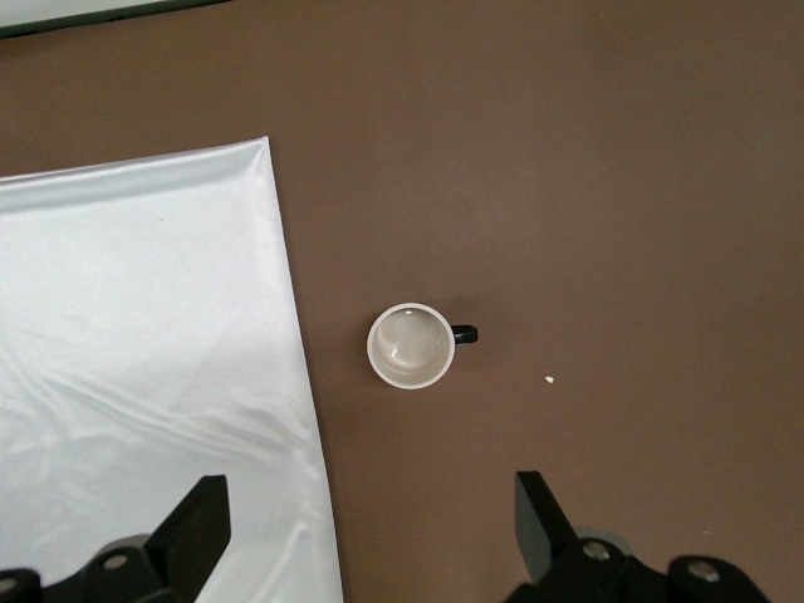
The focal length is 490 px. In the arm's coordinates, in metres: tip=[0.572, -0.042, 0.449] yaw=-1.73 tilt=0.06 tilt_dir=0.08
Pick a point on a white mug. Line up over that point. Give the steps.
White mug: at (411, 347)
Going straight down, the gripper lands at: (398, 330)
Gap right in the picture ≈ 0.017 m
Gap up in the picture ≈ -0.022 m
Picture right, in the arm's axes = (cos(yaw), sin(yaw)) = (cos(-1.73), sin(-1.73)) = (-0.159, -0.987)
Picture up, in the arm's axes = (-sin(yaw), cos(yaw)) = (0.987, -0.159)
Move = gap right × picture right + gap up × picture up = 0.017 × (-0.159, -0.987) + (-0.022) × (0.987, -0.159) = (-0.024, -0.013) m
Target = tip + move = (0.572, -0.042) + (-0.024, -0.013) = (0.548, -0.055) m
Length of the move = √((-0.024)² + (-0.013)²) = 0.027 m
Lined up already (within 0.02 m)? 0.027 ≥ 0.02, so no
